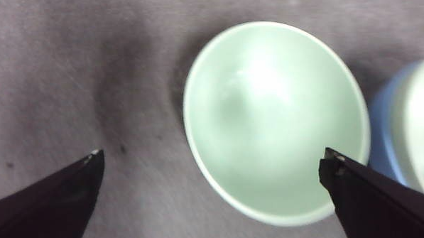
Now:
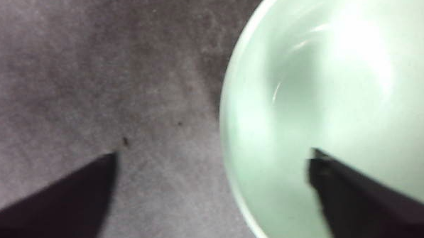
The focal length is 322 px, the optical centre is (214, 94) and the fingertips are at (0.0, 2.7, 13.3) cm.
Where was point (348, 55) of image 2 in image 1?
[261, 90]
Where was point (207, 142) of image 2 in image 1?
[178, 150]
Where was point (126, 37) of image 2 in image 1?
[125, 81]
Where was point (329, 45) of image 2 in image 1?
[249, 84]
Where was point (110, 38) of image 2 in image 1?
[115, 81]
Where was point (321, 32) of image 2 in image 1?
[242, 75]
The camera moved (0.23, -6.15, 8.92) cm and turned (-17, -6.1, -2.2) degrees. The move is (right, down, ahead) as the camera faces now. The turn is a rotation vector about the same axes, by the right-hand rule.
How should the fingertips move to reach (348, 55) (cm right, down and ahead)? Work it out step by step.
In image 1: (261, 90)
Lens distortion: small
Corrected for the turn = (261, 90) rotated by (17, 6.1, 2.2) degrees = (302, -7)
Disparity in y = -7 − 55 = -62 px
Pixels from centre = -7 − 94 = -101 px
Depth = (focal length × move down − pixels from centre × move ahead) ÷ disparity = (322 × (-6.15) − (-101) × 8.92) ÷ (-62) = (-1980.3 − (-900.92)) ÷ (-62) = -1079.38 ÷ (-62) = 17.4 cm
Right of the camera = (x − centre x) × depth ÷ focal length = (348 − 214) × 17.4 ÷ 322 = 7.2 cm
Down from the camera = (y − centre y) × depth ÷ focal length = (55 − 94) × 17.4 ÷ 322 = -2.1 cm
Offset = (right, down, depth) − fingertips = (7.2, -2.1, 17.4) − (0.0, 2.7, 13.3) = (7.2, -4.8, 4.1) cm
Between the fingers? no
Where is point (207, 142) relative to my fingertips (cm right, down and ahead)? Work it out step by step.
In image 1: (178, 150)
Lens distortion: small
Corrected for the turn = (178, 150) rotated by (17, 6.1, 2.2) degrees = (213, 53)
Disparity in y = 53 − 142 = -89 px
Pixels from centre = 53 − 94 = -41 px
Depth = (focal length × move down − pixels from centre × move ahead) ÷ disparity = (322 × (-6.15) − (-41) × 8.92) ÷ (-89) = (-1980.3 − (-365.72)) ÷ (-89) = -1614.58 ÷ (-89) = 18.1 cm
Right of the camera = (x − centre x) × depth ÷ focal length = (207 − 214) × 18.1 ÷ 322 = -0.4 cm
Down from the camera = (y − centre y) × depth ÷ focal length = (142 − 94) × 18.1 ÷ 322 = 2.7 cm
Offset = (right, down, depth) − fingertips = (-0.4, 2.7, 18.1) − (0.0, 2.7, 13.3) = (-0.4, 0.0, 4.8) cm
Between the fingers? no
